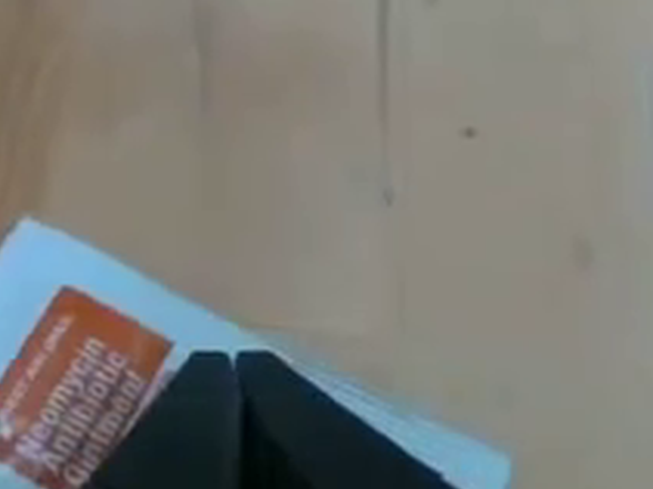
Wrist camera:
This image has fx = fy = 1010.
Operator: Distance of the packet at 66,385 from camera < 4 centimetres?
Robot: No.
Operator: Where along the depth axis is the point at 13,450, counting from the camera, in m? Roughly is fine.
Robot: 0.09 metres.
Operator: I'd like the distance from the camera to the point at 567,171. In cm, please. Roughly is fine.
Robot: 12 centimetres.
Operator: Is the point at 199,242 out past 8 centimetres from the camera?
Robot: Yes.
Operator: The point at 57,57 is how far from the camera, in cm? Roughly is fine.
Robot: 11 centimetres.
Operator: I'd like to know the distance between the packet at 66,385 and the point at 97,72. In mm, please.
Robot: 39 millimetres.
